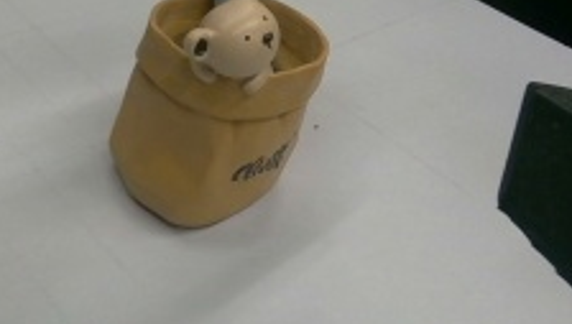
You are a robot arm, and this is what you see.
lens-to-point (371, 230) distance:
27.2 cm.
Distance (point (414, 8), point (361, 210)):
27.3 cm.
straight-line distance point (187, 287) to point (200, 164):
4.8 cm.
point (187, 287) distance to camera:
21.4 cm.
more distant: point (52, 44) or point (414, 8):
Point (414, 8).
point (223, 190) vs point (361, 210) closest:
Point (223, 190).
